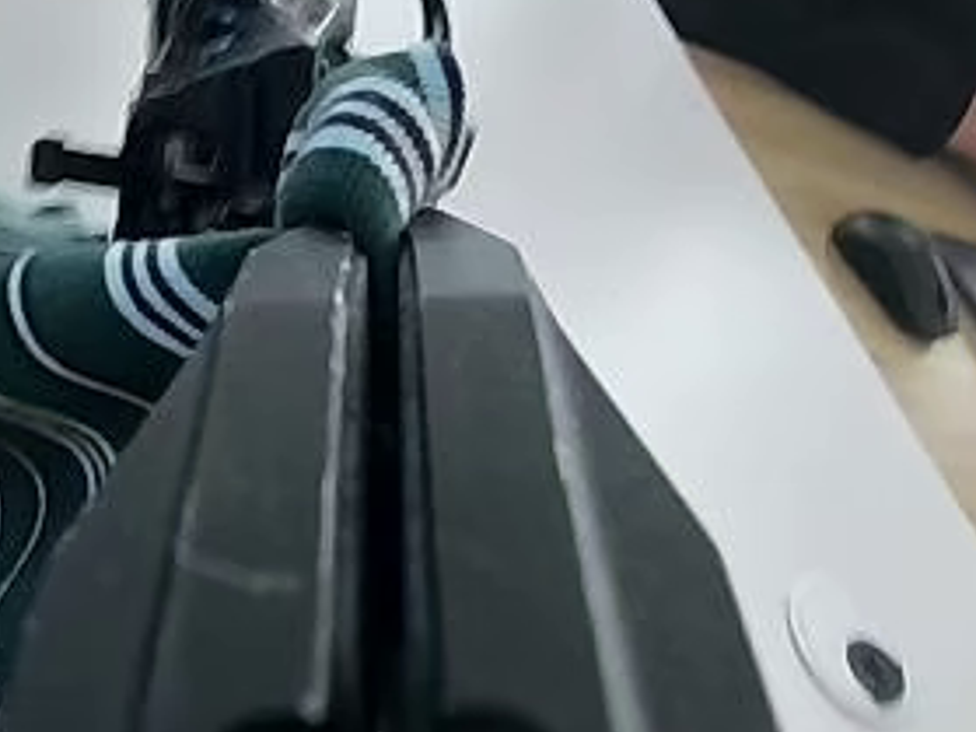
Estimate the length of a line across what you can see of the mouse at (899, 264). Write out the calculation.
Physical size ≈ 9.7 cm
Edges: (860, 215), (952, 330)
Apparent size = √((952 - 860)² + (330 - 215)²) = 147 px
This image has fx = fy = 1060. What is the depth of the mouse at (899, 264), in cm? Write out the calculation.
Distance = focal length · physical size / apparent size = 1060 · 9.7 / 147 = 69.9 cm
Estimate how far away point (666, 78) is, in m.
0.842
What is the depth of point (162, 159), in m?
0.264
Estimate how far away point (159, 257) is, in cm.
12.7
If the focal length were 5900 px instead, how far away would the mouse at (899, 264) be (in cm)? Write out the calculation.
Distance = focal length · physical size / apparent size = 5900 · 9.7 / 147 = 389.3 cm
